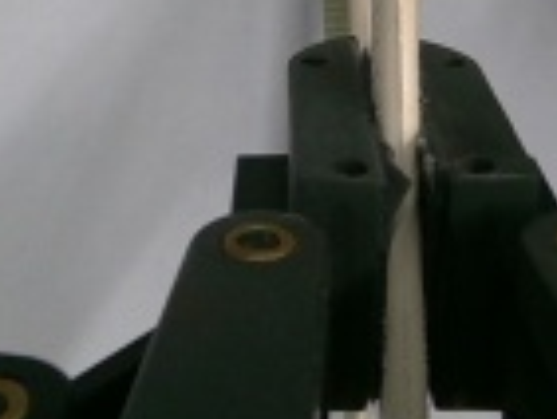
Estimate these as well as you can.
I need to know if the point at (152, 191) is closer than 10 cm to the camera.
No.

